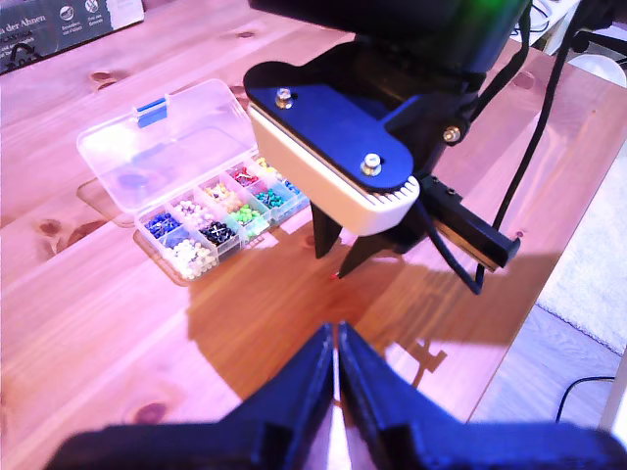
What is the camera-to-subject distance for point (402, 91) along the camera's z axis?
179 millimetres

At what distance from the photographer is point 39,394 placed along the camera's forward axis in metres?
0.246

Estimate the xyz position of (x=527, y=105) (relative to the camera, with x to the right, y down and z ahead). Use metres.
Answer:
(0.222, -0.145, 0.478)

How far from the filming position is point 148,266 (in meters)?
0.304

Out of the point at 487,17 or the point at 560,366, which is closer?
the point at 487,17

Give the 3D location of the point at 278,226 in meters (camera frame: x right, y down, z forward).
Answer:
(-0.032, -0.011, 0.338)

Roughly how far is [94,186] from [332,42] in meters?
0.317

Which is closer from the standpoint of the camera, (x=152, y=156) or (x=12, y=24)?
(x=152, y=156)

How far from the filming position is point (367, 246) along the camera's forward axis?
0.265 m

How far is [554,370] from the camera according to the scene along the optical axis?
3.613 ft

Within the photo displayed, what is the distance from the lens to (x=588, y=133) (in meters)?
0.457

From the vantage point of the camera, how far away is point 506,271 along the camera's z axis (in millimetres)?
335

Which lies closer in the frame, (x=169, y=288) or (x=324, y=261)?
(x=169, y=288)

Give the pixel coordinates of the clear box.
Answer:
[211,196]

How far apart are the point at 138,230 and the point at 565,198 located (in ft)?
1.167

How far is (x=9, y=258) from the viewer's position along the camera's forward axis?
0.973 feet

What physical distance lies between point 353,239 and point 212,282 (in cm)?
10.9

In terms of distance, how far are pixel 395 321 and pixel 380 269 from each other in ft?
0.138
